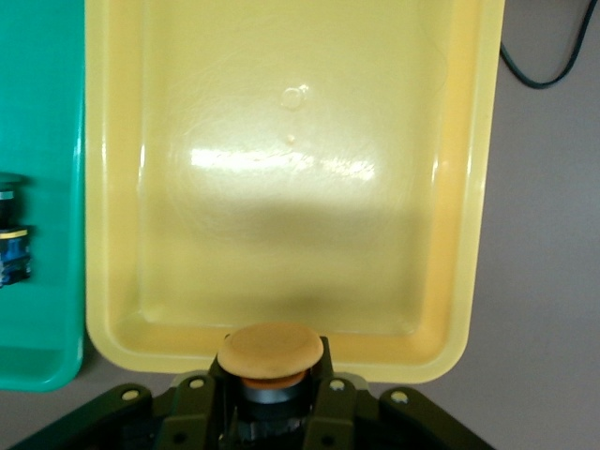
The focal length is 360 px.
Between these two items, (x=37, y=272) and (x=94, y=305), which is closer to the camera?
(x=94, y=305)

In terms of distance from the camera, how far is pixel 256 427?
12.3cm

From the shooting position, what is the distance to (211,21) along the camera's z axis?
0.835ft

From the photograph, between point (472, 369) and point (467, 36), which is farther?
point (472, 369)

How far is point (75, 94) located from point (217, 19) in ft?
0.379

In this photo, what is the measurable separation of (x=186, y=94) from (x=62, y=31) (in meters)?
0.096

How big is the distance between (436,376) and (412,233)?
10.4 cm

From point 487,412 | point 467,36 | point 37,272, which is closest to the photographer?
point 467,36

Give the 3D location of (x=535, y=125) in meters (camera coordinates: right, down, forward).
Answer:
(0.174, -0.076, 0.268)

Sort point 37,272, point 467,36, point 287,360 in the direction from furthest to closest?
point 37,272, point 467,36, point 287,360

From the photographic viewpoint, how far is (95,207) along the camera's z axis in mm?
240

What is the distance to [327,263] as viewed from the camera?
0.900ft

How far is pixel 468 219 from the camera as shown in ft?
0.806

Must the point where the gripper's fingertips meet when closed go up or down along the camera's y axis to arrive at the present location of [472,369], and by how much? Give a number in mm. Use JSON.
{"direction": "down", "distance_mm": 54}

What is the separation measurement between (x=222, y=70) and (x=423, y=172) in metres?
0.164

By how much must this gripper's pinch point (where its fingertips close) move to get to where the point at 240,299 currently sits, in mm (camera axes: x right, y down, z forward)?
(-36, -4, 112)

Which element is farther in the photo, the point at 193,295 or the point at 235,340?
the point at 193,295

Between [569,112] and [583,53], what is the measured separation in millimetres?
42

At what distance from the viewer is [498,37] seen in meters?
0.230

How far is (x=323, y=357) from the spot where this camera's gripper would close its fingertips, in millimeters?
33

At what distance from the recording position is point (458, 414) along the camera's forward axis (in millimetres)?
290

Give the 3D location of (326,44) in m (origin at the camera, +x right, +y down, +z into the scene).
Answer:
(0.017, -0.130, 0.258)

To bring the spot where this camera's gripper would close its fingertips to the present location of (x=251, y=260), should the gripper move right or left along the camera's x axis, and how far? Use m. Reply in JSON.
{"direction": "left", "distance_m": 0.027}

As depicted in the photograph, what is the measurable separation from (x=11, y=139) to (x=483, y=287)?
1.208 feet

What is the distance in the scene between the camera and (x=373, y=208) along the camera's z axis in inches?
10.65

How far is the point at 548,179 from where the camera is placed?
0.273 m

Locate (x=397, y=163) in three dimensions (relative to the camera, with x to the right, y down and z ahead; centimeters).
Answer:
(7.0, -4.6, 26.7)
